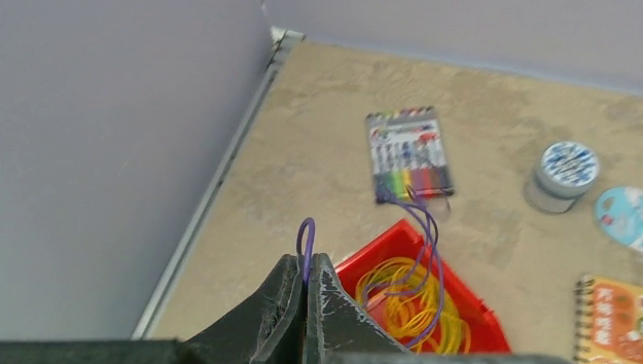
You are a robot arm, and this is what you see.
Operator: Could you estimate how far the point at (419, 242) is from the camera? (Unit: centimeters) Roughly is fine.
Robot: 47
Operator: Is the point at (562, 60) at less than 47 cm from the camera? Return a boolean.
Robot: false
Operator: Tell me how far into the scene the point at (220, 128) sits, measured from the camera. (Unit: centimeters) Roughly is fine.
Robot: 68
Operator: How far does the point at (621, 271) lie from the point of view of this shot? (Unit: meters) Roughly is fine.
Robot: 0.49
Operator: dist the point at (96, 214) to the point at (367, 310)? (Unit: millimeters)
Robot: 322
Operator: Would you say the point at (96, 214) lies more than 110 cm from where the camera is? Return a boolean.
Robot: false
